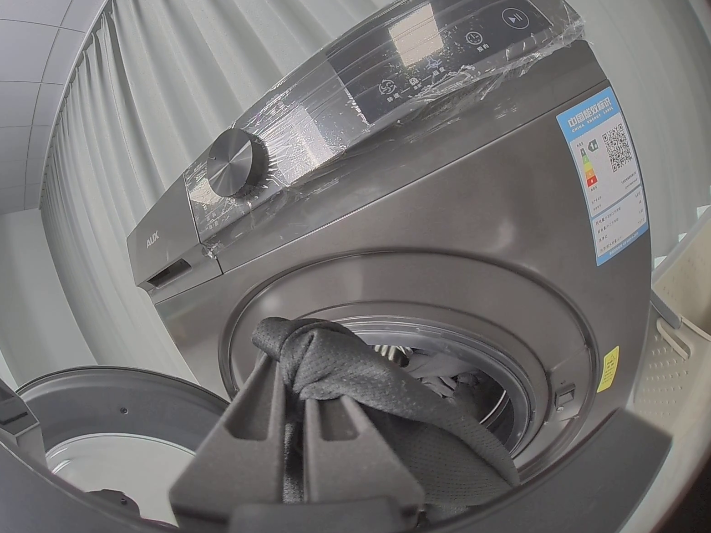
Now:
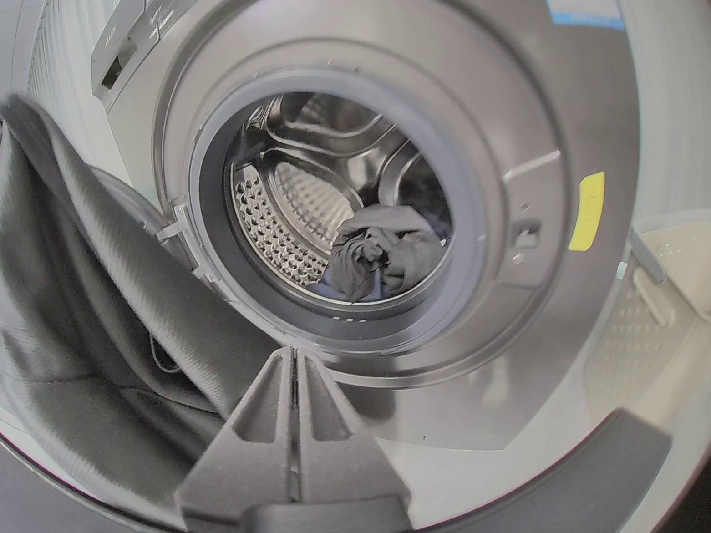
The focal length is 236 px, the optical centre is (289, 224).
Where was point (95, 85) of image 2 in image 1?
[139, 279]
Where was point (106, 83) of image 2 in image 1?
[153, 282]
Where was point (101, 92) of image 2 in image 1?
[147, 287]
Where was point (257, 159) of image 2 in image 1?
hidden
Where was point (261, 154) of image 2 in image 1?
hidden
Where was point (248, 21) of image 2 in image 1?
[322, 278]
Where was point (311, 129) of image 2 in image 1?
hidden
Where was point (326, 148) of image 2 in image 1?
hidden
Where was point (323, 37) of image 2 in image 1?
[402, 301]
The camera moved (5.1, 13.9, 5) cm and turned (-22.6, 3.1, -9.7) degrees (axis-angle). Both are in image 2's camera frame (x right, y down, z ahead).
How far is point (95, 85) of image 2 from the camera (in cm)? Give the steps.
In image 1: (139, 279)
Lens distortion: too large to triangulate
Estimated depth ≈ 27.5 cm
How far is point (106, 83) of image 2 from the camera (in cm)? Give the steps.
In image 1: (153, 282)
Lens distortion: too large to triangulate
Estimated depth ≈ 27.0 cm
